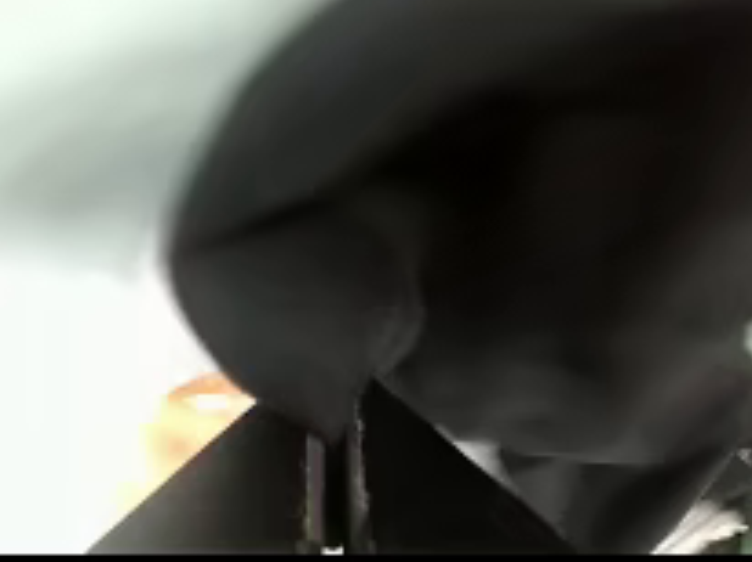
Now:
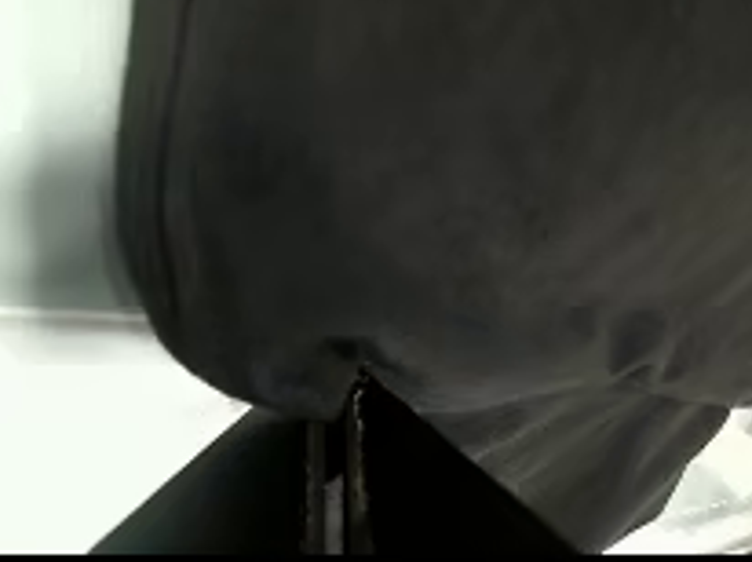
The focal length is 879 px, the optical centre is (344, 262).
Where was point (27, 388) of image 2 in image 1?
out of view
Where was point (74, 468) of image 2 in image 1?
out of view
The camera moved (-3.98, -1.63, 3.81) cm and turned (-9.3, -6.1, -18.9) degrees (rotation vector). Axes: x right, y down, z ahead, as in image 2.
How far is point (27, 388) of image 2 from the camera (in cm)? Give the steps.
Match in image 1: out of view, so can't triangulate
Depth by eye ≈ 15.0 cm
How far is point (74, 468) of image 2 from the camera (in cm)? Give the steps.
Match in image 1: out of view, so can't triangulate
Depth by eye ≈ 17.2 cm
